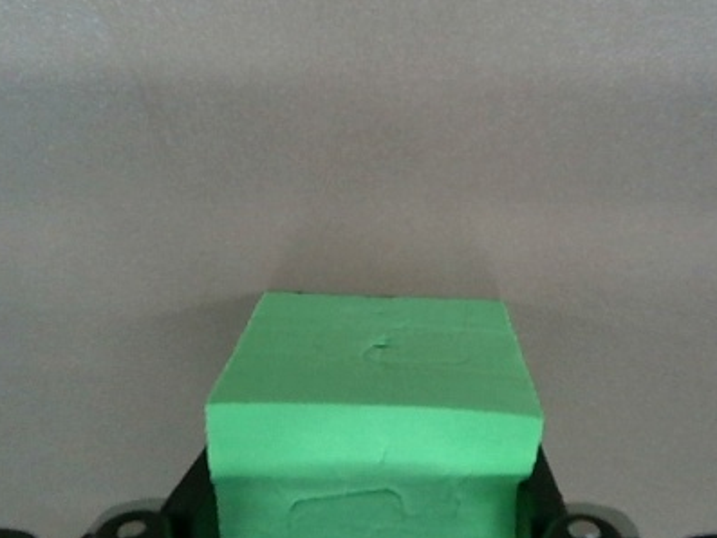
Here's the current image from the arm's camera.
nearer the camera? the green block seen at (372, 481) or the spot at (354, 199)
The closer one is the green block seen at (372, 481).
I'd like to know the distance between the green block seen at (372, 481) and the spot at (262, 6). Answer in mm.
Just about 107 mm.
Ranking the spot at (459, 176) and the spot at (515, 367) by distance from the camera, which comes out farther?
The spot at (459, 176) sits farther back.
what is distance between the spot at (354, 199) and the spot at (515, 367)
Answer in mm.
They're about 58 mm apart.
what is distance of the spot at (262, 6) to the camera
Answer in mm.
160 mm or so.
